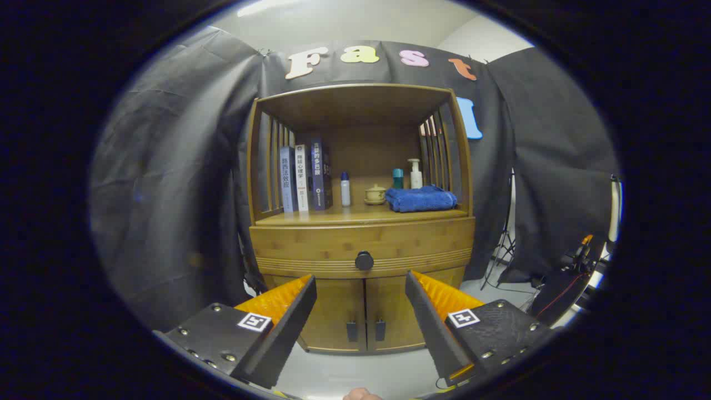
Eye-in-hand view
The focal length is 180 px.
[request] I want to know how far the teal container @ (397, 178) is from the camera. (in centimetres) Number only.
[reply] 64.3
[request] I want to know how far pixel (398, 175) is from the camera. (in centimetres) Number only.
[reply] 63.9
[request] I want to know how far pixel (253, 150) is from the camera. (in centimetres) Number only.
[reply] 37.0
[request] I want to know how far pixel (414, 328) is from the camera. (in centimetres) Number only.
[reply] 42.1
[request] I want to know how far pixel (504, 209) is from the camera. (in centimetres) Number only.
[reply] 86.6
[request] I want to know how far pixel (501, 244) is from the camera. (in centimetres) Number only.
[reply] 93.8
